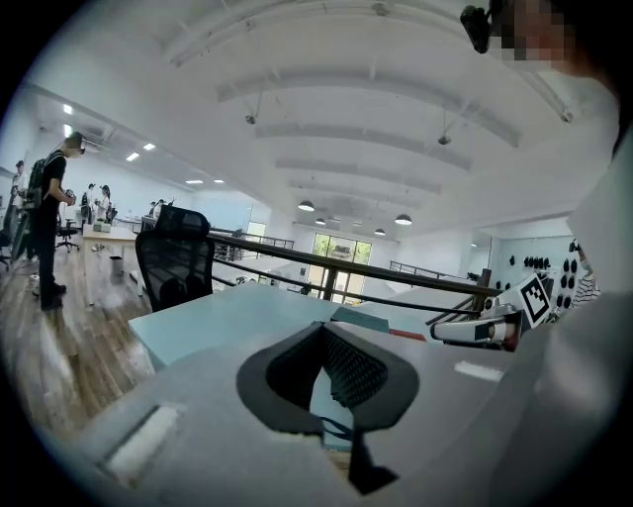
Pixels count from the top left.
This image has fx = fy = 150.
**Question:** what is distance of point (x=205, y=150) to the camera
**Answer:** approximately 217 cm

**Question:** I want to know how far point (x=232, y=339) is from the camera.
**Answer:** approximately 40 cm

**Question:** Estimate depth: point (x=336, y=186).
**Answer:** approximately 514 cm

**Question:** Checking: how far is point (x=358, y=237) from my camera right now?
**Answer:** approximately 639 cm

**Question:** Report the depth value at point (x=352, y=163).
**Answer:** approximately 397 cm

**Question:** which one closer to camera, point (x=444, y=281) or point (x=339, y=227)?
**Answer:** point (x=444, y=281)

